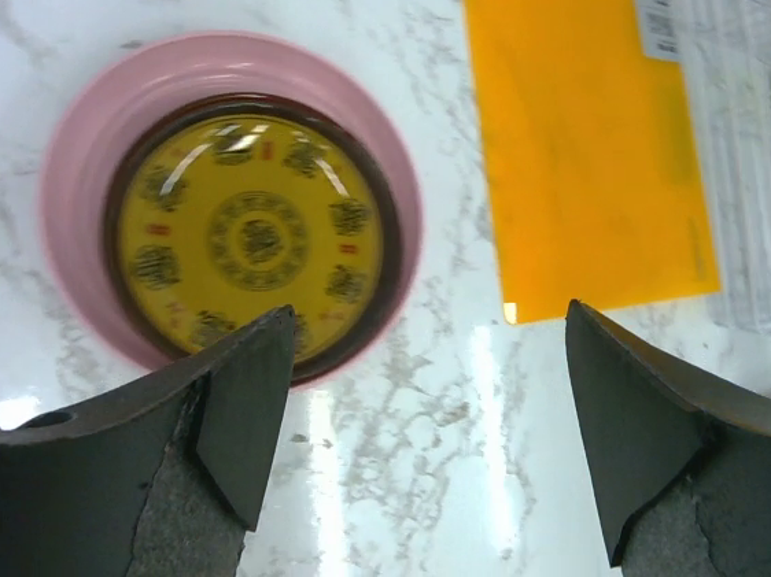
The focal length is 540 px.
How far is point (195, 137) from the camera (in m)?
0.278
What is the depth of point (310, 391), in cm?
31.5
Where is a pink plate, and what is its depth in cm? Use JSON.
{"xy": [172, 73], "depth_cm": 28.6}
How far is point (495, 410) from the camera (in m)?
0.379
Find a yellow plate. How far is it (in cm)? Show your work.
Location: (248, 207)
Endpoints: (109, 204), (399, 262)
Size in the image = sqrt((399 - 109)^2 + (262 - 204)^2) = 296 px
True size ≈ 15.6 cm
Distance from the camera = focal length * true size / size in the image = 540 * 15.6 / 296 = 28.5 cm
